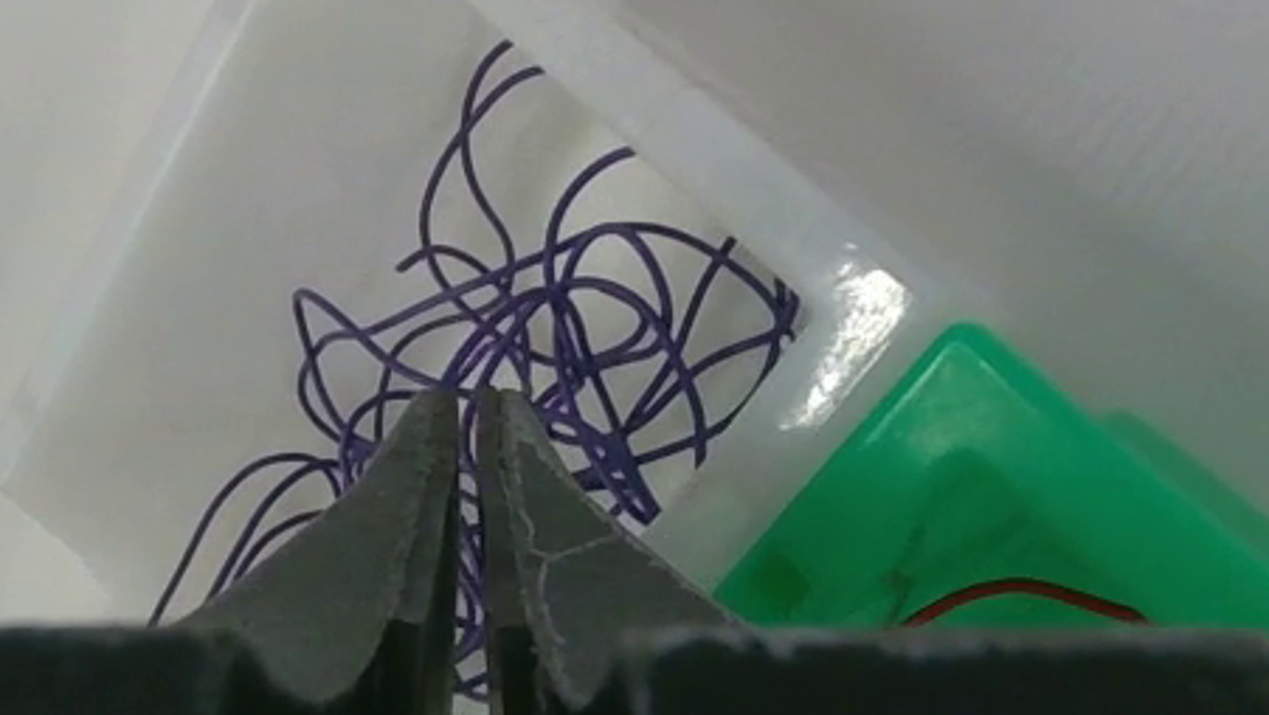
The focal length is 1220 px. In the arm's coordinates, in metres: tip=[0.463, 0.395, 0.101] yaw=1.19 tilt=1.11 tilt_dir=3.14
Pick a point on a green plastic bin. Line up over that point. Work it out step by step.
Green plastic bin: at (983, 485)
Where the gripper would land: (745, 402)
Offset right in the image ≈ 0.059 m
Offset up in the image ≈ -0.007 m
Image right, in the arm's axes = (cos(yaw), sin(yaw)) = (cos(1.19), sin(1.19)) = (0.372, 0.928)
Image up, in the arm's axes = (-sin(yaw), cos(yaw)) = (-0.928, 0.372)
Move = offset right * image right + offset up * image up = 0.059 * (0.372, 0.928) + (-0.007) * (-0.928, 0.372) = (0.028, 0.052) m
New position = tip + move = (0.463, 0.395) + (0.028, 0.052) = (0.491, 0.447) m
Length of the move = sqrt(0.028^2 + 0.052^2) = 0.059 m
Lined up already (within 0.02 m)? 0.059 >= 0.02, so no
